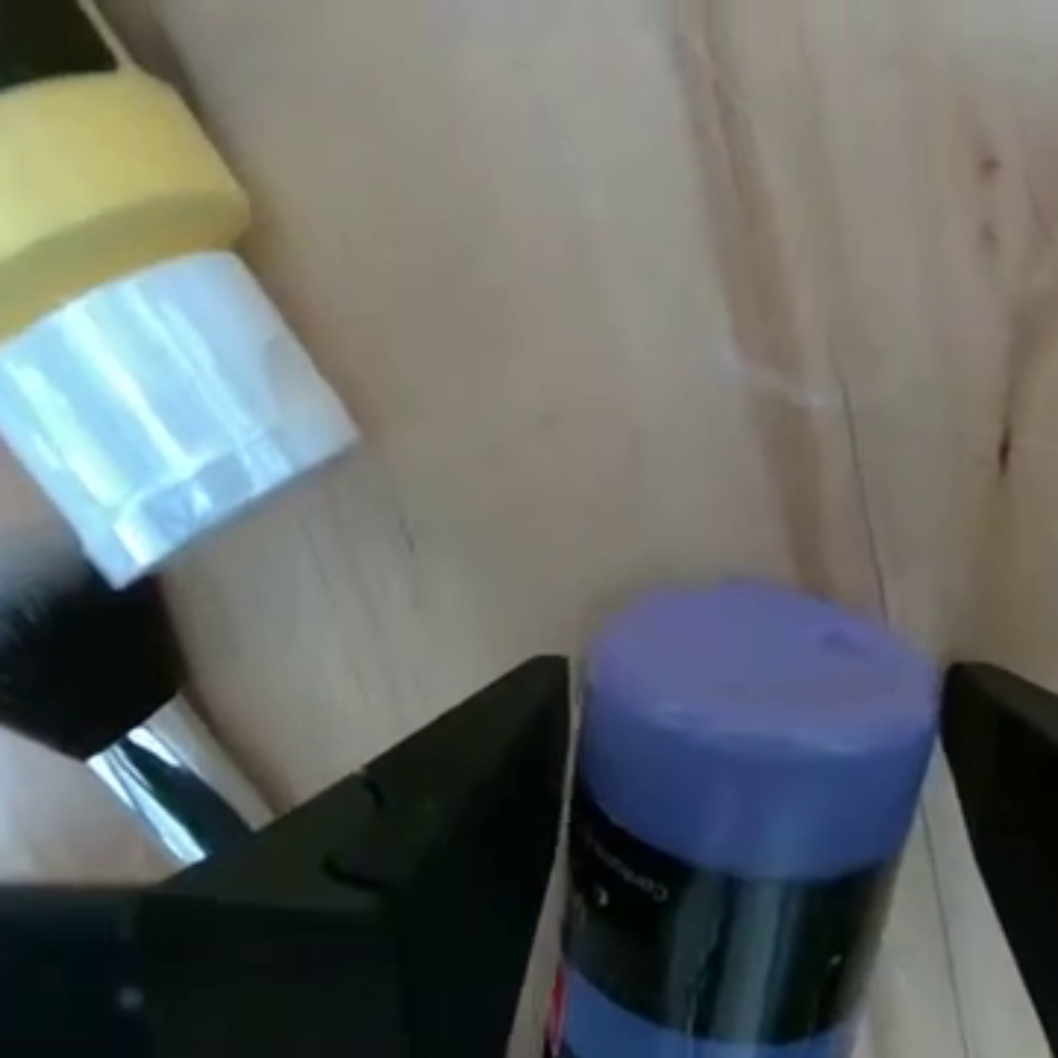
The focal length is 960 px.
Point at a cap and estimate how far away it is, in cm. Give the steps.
Pixel: (160, 407)
Edges: (37, 481), (285, 324)
Span in pixels = sqrt((285 - 37)^2 + (481 - 324)^2) = 294 px
Actual span: about 2.5 cm
Distance from the camera = focal length * actual span / span in pixels = 960 * 2.5 / 294 = 8.2 cm
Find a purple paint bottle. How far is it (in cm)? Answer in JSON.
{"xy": [753, 750], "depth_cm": 8.1}
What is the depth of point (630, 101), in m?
0.09
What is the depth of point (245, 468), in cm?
8.3
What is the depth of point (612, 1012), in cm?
9.0
